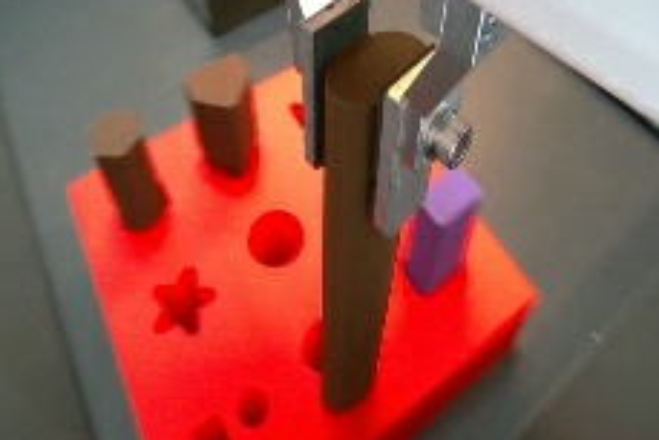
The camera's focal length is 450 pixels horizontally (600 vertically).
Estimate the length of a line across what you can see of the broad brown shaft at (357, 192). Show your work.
Physical size ≈ 14.9 cm
Edge pixels: (327, 402), (380, 32)
Size in the image = √((380 - 327)² + (402 - 32)²) = 374 px
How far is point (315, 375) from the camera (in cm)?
25.5
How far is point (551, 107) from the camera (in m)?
0.43
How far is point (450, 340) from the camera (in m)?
0.26
